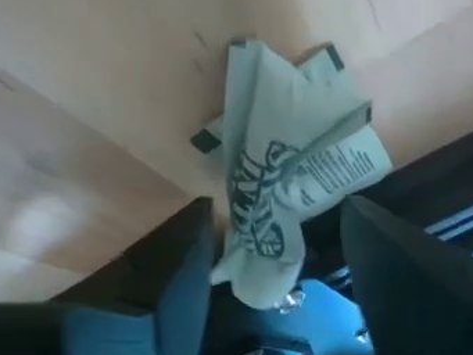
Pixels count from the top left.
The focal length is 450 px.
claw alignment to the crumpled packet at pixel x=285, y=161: Right by 0 mm; up by 15 mm.
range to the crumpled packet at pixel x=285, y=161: 101 mm.
